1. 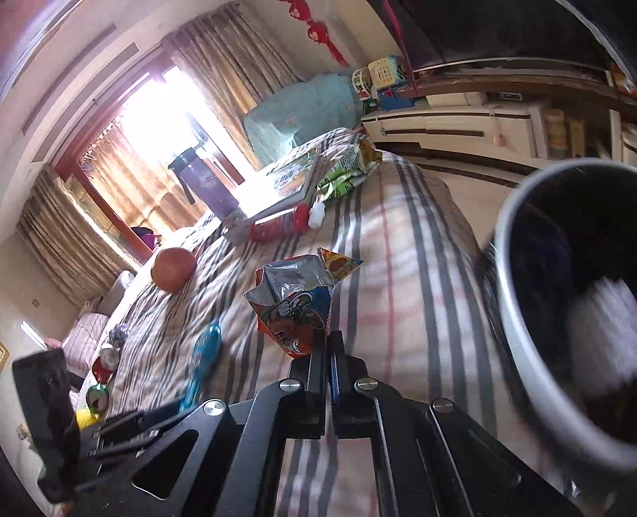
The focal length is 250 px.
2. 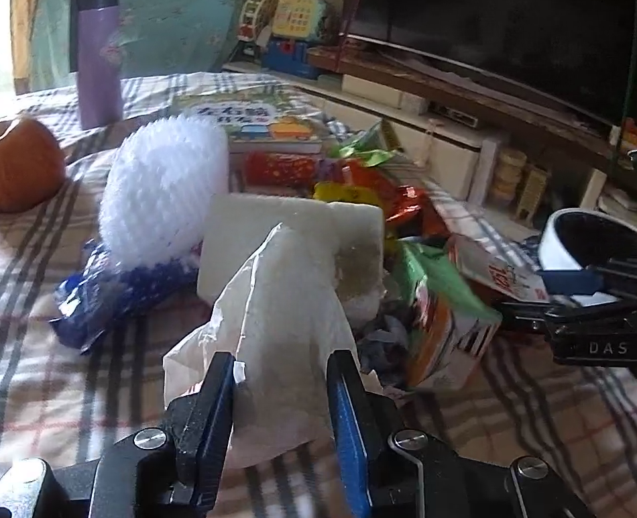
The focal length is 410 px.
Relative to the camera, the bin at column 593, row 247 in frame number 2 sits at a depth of 402 millimeters.
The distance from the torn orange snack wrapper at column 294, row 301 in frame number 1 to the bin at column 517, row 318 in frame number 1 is 103 millimeters.
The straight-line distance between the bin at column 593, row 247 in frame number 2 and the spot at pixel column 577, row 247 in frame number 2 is 27 millimeters.
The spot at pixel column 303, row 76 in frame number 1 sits 1946 millimeters from the camera.
